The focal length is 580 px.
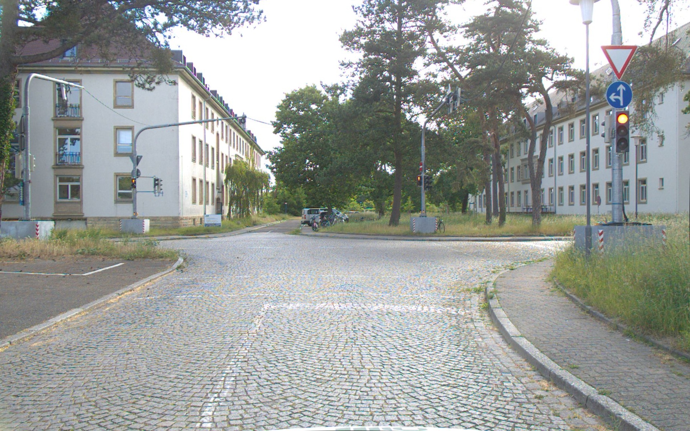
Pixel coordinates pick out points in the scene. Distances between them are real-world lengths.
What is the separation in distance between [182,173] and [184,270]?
32254 millimetres

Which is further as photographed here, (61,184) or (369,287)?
(61,184)

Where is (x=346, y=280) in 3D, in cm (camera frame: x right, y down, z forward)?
(-8, 144, 1271)

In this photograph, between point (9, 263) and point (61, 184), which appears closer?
point (9, 263)

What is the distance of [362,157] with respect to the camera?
38.3 metres

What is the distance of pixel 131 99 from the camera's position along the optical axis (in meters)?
45.0

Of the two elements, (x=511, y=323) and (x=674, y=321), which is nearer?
(x=674, y=321)

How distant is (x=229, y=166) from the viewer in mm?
63846

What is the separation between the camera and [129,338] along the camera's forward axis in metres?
7.09

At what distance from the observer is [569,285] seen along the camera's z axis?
10.7 m

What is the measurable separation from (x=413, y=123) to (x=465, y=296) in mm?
30131

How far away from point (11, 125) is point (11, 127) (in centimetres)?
6

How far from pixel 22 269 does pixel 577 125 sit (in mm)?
62509

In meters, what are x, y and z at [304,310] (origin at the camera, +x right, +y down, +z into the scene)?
(-0.70, 1.43, 8.86)

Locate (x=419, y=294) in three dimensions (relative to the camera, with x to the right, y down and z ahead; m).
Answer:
(1.29, 1.48, 10.91)

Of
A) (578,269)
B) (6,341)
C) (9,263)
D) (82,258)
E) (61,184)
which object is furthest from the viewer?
(61,184)

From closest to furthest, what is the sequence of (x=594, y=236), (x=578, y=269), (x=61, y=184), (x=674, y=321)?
(x=674, y=321) → (x=578, y=269) → (x=594, y=236) → (x=61, y=184)

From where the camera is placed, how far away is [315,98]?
5453cm

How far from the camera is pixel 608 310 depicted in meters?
7.94

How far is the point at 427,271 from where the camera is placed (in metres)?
14.9

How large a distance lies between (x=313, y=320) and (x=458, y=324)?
204 cm

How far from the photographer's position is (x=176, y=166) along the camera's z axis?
45.1 meters

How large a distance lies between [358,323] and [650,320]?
11.7ft
